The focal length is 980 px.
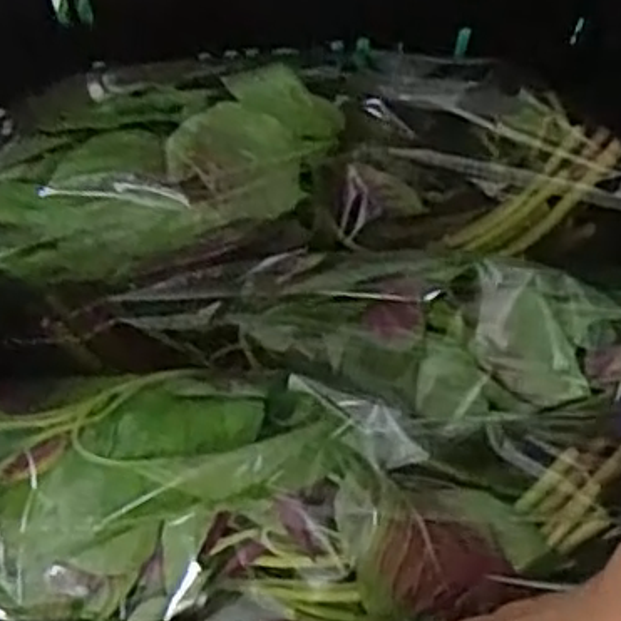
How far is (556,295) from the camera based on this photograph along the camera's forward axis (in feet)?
1.18

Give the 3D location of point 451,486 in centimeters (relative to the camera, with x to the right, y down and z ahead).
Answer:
(5.0, 6.2, 34.2)

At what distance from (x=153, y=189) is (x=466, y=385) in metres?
0.13

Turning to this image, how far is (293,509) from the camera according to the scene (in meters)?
0.32

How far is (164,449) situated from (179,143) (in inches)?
4.48

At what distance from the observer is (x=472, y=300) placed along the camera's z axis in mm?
366

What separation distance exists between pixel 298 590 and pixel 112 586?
63 millimetres

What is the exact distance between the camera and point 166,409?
32.7 centimetres

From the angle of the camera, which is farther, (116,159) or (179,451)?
(116,159)

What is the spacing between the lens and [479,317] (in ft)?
1.20

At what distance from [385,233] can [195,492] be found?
16.1cm

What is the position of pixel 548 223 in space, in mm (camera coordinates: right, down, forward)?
(101, -37, 422)

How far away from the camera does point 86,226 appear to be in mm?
350

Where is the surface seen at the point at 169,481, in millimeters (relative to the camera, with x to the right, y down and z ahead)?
(-45, 54, 309)

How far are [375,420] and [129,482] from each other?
0.08 m

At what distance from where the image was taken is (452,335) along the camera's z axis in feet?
1.19

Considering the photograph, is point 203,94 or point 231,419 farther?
point 203,94

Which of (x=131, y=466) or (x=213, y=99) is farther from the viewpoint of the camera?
(x=213, y=99)

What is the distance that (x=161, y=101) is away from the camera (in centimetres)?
36.9

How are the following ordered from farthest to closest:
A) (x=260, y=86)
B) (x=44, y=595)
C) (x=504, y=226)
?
(x=504, y=226) > (x=260, y=86) > (x=44, y=595)

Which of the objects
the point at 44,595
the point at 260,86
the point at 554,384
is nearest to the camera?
the point at 44,595

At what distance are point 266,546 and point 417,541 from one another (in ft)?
0.17

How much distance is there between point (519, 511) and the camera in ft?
1.10
